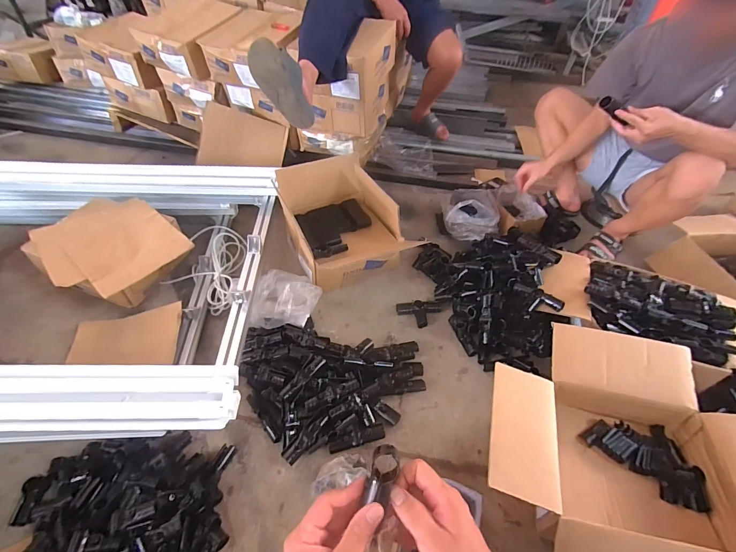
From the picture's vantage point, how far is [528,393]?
0.746 metres

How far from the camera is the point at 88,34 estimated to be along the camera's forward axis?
4.960 ft

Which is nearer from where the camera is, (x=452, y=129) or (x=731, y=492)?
(x=731, y=492)

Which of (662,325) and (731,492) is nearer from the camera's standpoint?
(731,492)

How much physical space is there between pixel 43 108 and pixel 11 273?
1349 millimetres

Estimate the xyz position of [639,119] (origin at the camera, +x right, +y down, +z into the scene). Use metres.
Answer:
(0.706, -0.406, 0.925)

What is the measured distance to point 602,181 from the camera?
1.397m

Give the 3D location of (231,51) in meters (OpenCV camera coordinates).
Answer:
(-0.471, -0.773, 1.223)

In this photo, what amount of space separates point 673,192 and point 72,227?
1.769m

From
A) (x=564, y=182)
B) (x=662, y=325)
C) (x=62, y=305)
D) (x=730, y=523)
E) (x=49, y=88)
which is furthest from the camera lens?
(x=49, y=88)

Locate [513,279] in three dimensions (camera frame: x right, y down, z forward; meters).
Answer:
(0.420, 0.010, 1.023)

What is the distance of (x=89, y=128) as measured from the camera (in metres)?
1.760

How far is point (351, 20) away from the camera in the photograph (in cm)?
129.4

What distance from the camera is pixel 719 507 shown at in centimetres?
67.5

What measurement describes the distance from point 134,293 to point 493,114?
199.7 cm

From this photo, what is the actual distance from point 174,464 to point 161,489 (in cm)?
4.8

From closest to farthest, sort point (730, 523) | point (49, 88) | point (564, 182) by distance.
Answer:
point (730, 523) → point (564, 182) → point (49, 88)

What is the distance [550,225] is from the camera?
131.0cm

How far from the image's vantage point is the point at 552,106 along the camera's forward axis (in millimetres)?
1392

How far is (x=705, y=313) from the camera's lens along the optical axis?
2.977 feet

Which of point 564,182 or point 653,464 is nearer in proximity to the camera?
point 653,464

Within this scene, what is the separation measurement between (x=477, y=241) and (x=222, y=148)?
1030 mm

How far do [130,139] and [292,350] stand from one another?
1509 millimetres
